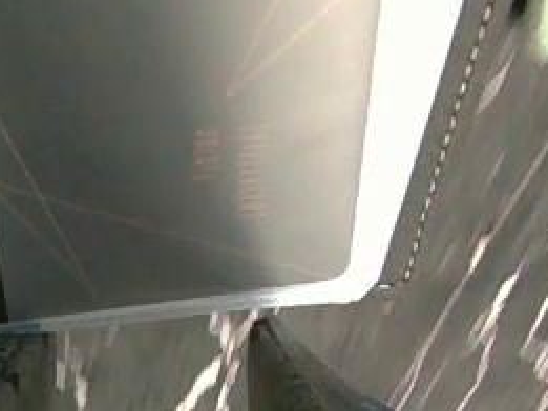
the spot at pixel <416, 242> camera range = 156 mm
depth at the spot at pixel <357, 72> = 112 mm
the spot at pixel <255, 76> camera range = 108 mm
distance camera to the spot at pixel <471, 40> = 131 mm
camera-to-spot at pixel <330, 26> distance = 107 mm
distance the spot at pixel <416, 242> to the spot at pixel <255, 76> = 59 mm
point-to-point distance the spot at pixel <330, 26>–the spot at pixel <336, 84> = 8 mm
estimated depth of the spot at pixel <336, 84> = 112 mm
